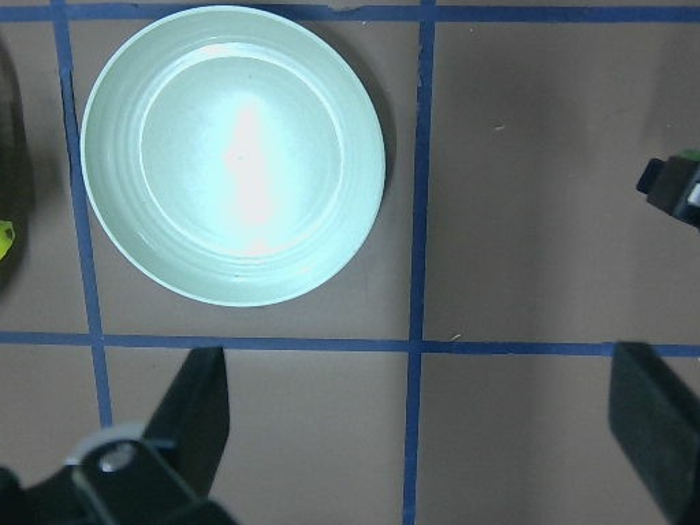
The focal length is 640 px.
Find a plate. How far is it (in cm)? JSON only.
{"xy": [234, 153], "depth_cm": 43.1}
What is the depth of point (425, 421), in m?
0.49
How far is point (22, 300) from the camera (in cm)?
47.2
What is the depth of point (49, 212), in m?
0.45
